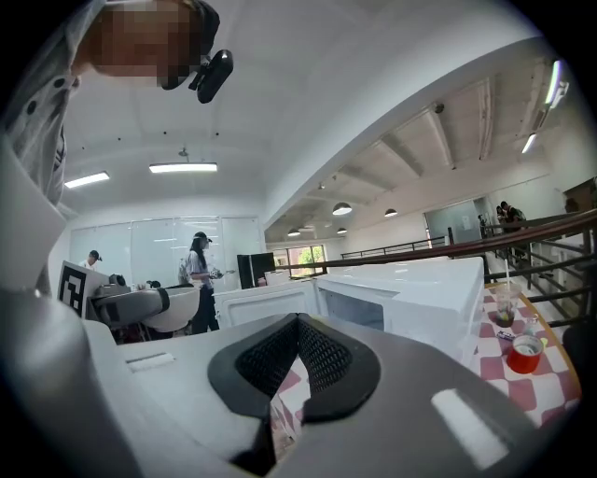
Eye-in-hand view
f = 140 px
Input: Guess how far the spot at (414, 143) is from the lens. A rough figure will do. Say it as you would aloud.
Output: Two hundred eighty-five centimetres
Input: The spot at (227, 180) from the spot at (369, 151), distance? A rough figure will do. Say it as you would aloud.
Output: Three hundred ninety-eight centimetres
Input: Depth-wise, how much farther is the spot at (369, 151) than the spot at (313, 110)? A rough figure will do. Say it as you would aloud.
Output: One hundred eighty centimetres
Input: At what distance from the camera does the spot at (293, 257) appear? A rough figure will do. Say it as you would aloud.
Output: Six hundred seventy-one centimetres
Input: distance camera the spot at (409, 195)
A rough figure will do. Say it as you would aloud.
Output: Four hundred eighty-four centimetres
